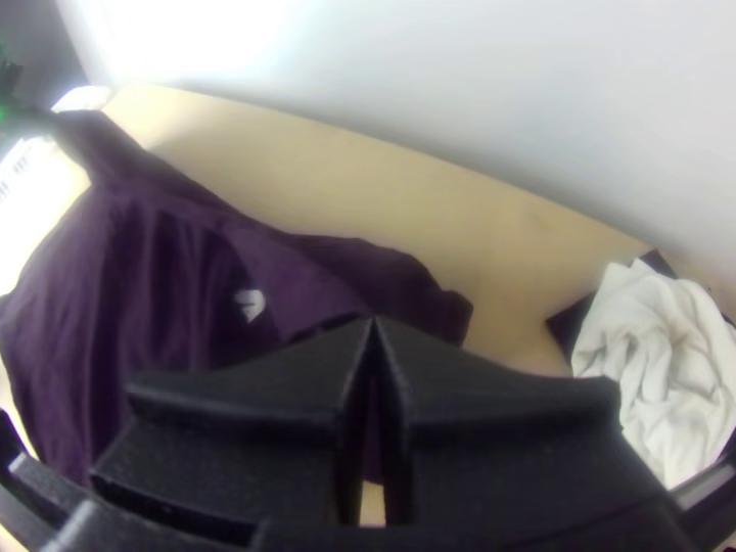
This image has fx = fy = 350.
Q1. Is the surface at <209, 147> less than 70 cm away from where the picture was taken?
A. No B. Yes
A1. B

Q2. What is the depth value of the surface at <623, 183>?
A. 39 cm B. 14 cm C. 23 cm
A2. A

Q3. In this picture, how far from the camera is the surface at <478, 24>?
A. 4 cm B. 16 cm C. 33 cm D. 8 cm
A3. C

Q4. More than 20 cm between the camera and the surface at <104, 382>?
A. Yes B. No
A4. A

Q5. the camera and the surface at <644, 417> less than 40 cm apart?
A. Yes B. No
A5. A

Q6. Roughly how far is the surface at <169, 58> from the surface at <295, 113> in the actual scene?
A. 25 cm B. 43 cm C. 73 cm
A6. B

